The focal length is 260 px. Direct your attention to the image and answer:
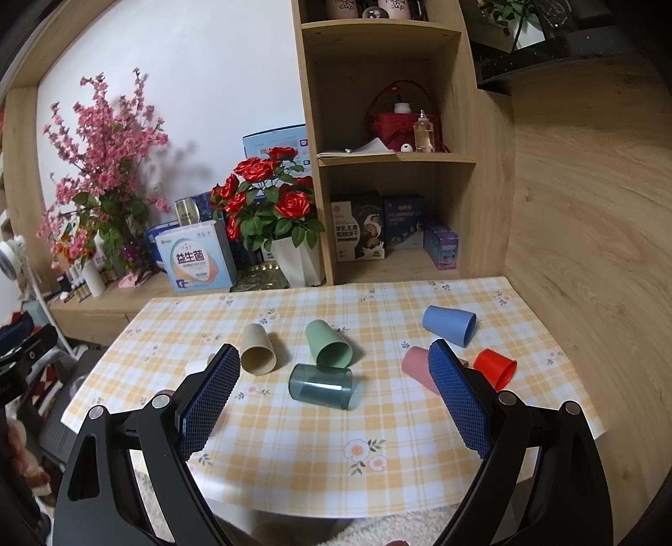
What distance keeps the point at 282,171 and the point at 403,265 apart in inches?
20.30

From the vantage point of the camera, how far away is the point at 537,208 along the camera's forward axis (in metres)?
0.471

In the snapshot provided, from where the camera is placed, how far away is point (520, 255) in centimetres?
58.1

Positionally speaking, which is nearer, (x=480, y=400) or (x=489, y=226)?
(x=480, y=400)

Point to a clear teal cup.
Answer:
[320,385]

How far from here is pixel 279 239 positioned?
682 millimetres

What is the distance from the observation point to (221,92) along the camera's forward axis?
30.69 inches

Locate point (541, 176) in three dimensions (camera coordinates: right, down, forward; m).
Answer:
(0.497, -0.242, 0.427)

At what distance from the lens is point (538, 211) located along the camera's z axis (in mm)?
468

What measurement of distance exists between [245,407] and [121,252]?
3.645 feet

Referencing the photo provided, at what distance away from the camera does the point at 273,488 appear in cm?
27.3

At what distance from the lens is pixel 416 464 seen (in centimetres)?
28.7

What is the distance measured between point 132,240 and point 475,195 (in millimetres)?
1442

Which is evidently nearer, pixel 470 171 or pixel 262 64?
pixel 470 171

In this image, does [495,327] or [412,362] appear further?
[495,327]

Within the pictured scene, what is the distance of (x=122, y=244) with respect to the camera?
96.7 centimetres

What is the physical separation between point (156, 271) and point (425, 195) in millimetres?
1291

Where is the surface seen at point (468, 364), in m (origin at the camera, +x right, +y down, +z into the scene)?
(0.268, 0.167, 0.435)
